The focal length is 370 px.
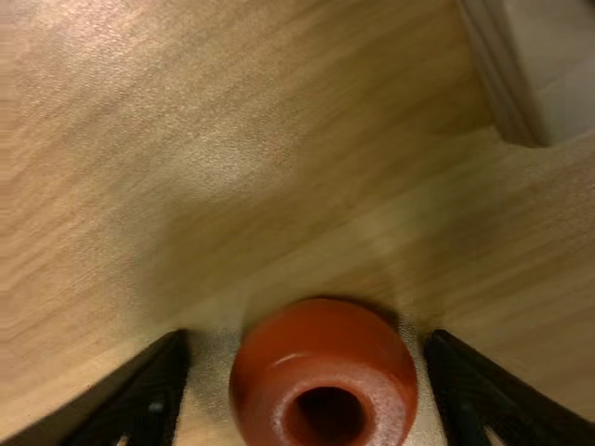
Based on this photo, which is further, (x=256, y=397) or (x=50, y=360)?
(x=50, y=360)

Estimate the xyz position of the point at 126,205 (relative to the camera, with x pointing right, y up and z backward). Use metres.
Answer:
(-0.039, 0.003, -0.081)

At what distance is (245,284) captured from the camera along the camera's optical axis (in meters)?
0.088

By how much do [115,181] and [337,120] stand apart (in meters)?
0.050

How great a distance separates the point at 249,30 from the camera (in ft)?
0.230

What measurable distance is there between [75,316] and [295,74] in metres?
0.079

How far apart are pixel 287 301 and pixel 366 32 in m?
0.062

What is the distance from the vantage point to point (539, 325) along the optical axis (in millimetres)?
93

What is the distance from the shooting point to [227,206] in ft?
0.268

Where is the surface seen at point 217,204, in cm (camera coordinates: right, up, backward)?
(-1.9, 0.4, -8.2)

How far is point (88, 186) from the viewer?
0.262ft

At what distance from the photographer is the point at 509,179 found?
0.080 meters

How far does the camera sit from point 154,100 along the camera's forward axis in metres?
0.074

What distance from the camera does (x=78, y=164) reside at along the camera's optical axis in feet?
0.257

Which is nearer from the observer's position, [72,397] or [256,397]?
[256,397]

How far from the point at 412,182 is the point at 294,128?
28 millimetres

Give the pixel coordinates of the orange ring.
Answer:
[325, 367]
